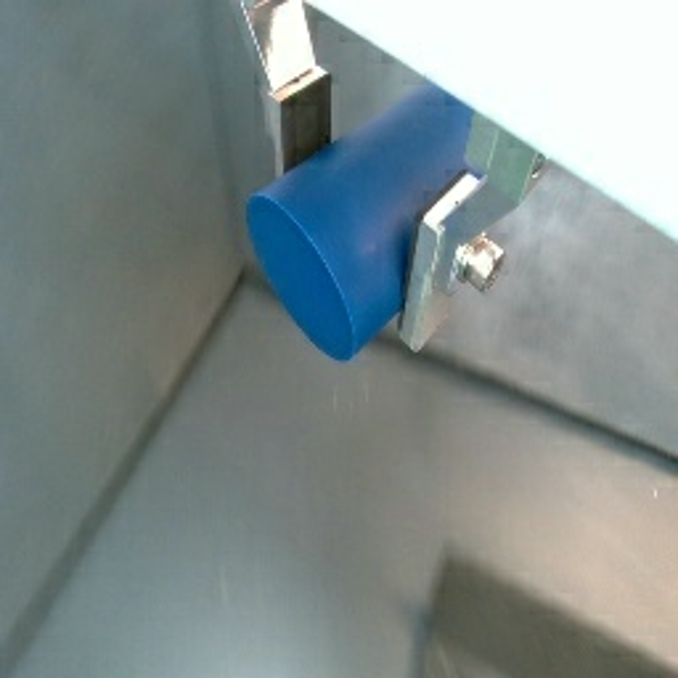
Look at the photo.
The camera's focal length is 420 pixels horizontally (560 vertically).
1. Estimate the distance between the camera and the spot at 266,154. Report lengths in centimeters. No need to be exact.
35
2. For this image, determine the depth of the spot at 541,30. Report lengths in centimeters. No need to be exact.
6
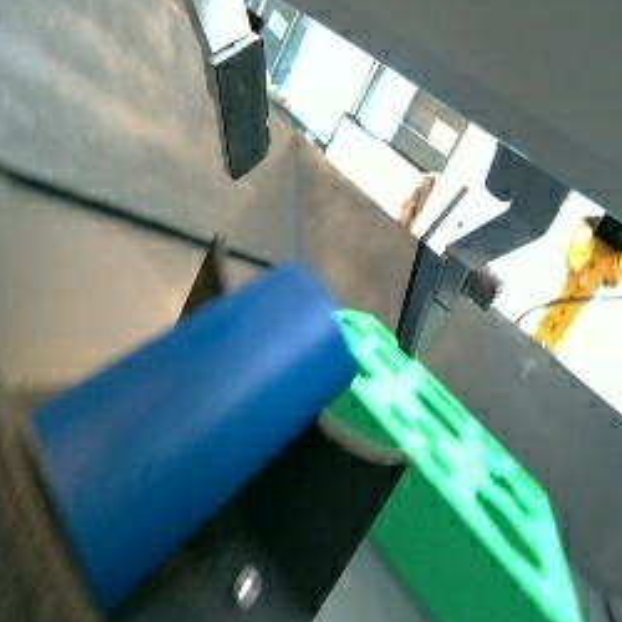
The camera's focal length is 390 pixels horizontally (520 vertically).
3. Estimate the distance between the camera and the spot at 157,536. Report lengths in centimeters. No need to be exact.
10
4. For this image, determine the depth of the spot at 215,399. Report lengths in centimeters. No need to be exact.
12
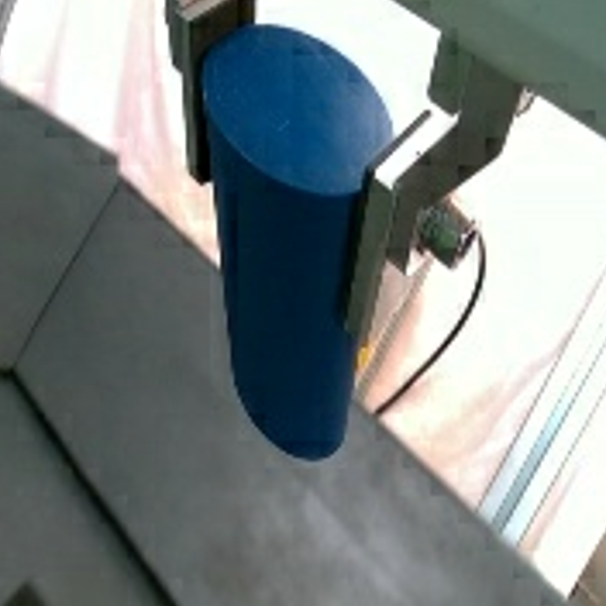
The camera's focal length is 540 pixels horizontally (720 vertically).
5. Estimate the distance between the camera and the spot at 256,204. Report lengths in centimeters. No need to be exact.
12
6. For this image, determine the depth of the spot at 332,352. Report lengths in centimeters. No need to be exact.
15
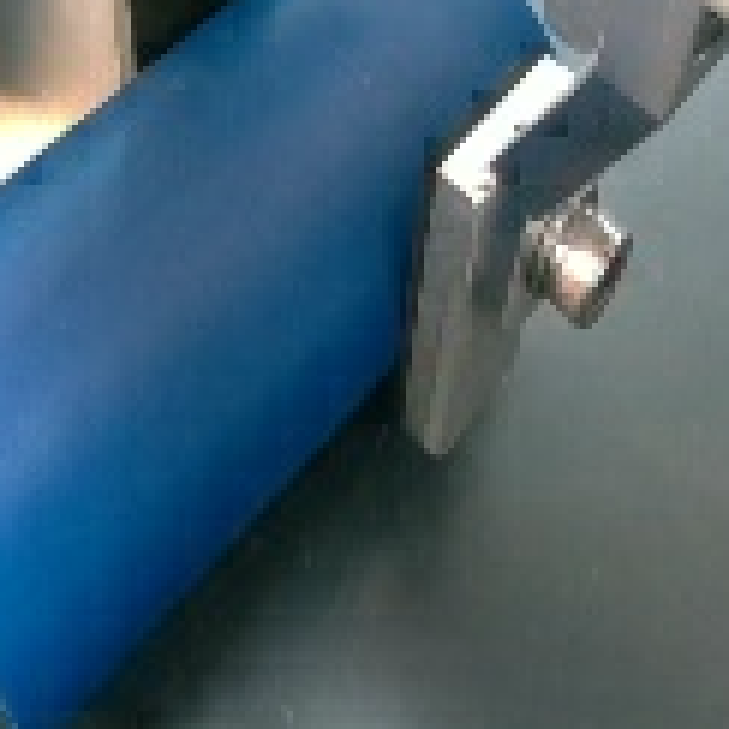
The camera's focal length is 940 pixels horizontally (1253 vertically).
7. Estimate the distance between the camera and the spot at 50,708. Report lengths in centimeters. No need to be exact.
10
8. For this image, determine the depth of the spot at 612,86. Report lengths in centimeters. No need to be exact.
10
